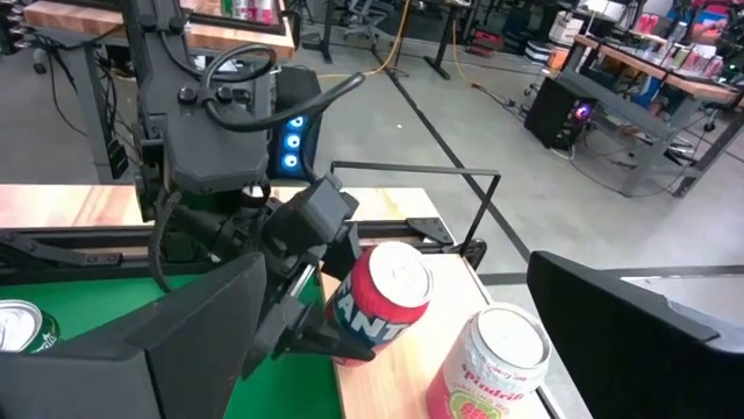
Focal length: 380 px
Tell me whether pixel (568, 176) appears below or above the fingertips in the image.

Above.

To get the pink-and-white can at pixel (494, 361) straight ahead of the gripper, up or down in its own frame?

down

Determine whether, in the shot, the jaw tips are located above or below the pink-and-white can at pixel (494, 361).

Above.

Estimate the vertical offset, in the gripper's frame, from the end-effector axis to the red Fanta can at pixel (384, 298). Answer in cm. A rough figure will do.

down by 10

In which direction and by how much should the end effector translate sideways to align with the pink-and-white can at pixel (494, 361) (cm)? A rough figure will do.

right by 7

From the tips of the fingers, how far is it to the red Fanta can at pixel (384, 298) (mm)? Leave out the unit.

162

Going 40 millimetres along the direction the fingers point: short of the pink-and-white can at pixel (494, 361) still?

Yes.

